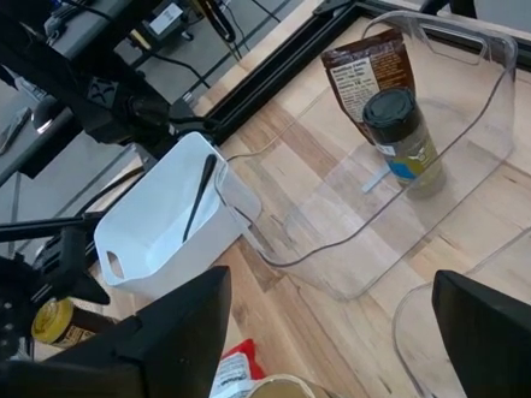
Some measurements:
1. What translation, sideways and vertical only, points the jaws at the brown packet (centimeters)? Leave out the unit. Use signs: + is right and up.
5.5, 5.9
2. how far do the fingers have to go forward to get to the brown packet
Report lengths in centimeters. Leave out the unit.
29.6
